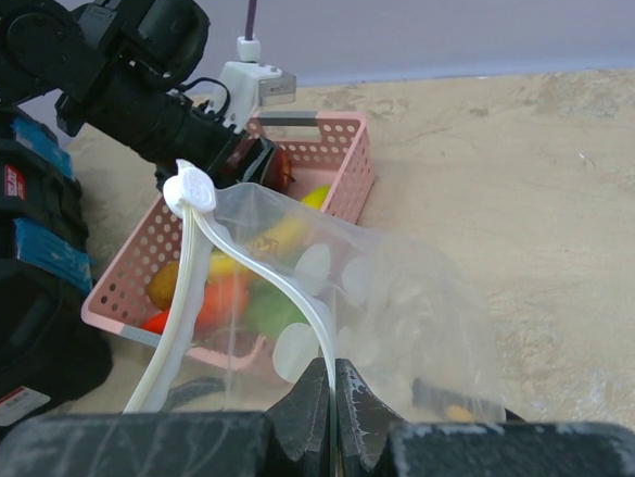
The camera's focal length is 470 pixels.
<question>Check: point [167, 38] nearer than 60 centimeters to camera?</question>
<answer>Yes.</answer>
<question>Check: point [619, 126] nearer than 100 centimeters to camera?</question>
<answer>Yes.</answer>
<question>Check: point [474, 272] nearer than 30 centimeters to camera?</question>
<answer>No.</answer>
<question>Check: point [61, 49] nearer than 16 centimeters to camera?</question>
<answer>No.</answer>
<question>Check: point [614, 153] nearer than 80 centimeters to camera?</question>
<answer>Yes.</answer>
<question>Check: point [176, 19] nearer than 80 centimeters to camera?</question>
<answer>Yes.</answer>
